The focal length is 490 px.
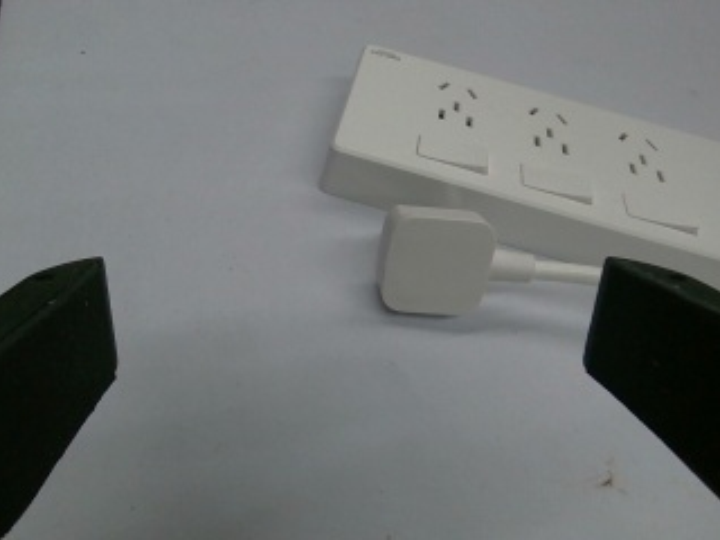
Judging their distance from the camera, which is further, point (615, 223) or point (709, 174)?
point (709, 174)

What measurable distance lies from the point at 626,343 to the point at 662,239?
0.136 meters

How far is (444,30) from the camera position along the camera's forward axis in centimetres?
32.5

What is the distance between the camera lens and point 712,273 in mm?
211

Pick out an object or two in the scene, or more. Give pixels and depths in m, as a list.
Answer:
- power strip [583,169]: 0.220 m

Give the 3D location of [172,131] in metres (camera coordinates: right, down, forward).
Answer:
(-0.086, -0.063, 0.215)

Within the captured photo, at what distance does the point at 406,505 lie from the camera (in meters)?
0.145

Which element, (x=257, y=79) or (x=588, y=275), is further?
(x=257, y=79)

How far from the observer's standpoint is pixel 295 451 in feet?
0.478

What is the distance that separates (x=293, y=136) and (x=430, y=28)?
0.152 metres

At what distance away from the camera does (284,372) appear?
0.159 meters

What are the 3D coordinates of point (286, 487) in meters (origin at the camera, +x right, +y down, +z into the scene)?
(-0.021, 0.063, 0.139)

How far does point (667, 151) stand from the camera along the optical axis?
0.793 feet

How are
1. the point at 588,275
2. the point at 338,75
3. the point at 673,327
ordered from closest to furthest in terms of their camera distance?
1. the point at 673,327
2. the point at 588,275
3. the point at 338,75

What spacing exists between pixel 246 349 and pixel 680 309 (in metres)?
0.121

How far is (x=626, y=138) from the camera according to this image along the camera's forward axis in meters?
0.242

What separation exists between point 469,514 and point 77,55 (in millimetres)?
264

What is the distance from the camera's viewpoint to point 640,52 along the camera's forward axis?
36.1 centimetres
